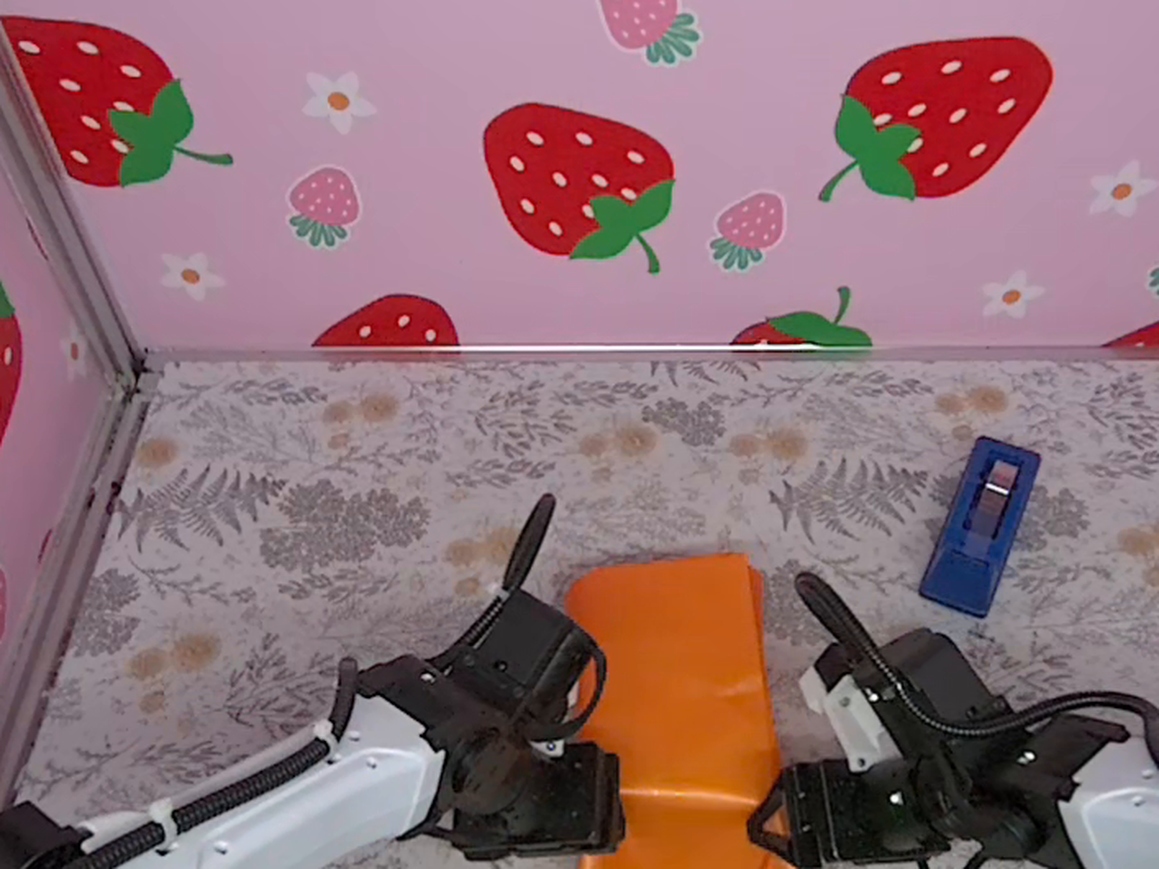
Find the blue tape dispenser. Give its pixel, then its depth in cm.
(966, 566), 99.7 cm
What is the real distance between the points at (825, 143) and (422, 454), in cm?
47.9
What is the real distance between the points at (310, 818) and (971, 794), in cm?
37.3
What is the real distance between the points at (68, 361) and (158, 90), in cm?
30.6
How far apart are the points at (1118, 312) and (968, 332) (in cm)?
15.4
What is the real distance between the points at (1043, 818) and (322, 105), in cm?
82.3
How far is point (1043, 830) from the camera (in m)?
0.640
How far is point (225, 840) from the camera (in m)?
0.498
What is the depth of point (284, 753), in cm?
55.7
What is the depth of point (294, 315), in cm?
123.2
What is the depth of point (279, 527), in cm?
111.1
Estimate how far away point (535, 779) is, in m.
0.745
